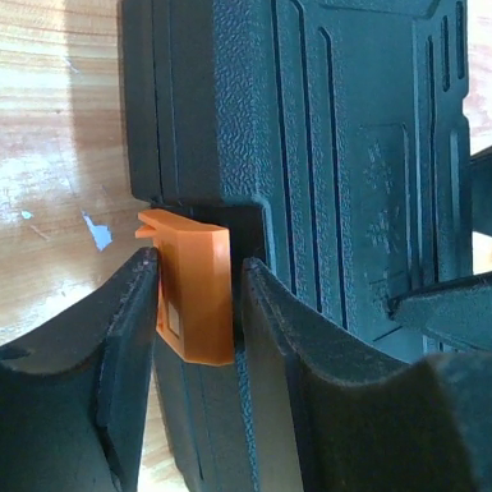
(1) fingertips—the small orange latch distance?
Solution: Roughly 0.8 in.
